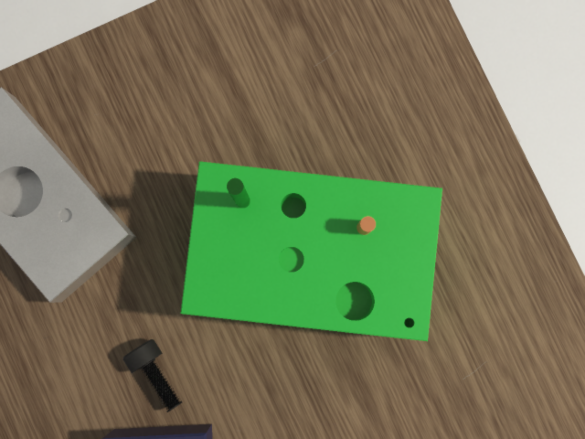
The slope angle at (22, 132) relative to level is 0 degrees.
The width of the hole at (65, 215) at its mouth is 0.7 cm.
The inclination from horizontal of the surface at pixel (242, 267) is 0 degrees.
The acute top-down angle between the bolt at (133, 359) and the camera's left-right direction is 57 degrees.
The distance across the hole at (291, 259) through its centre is 1.2 cm.
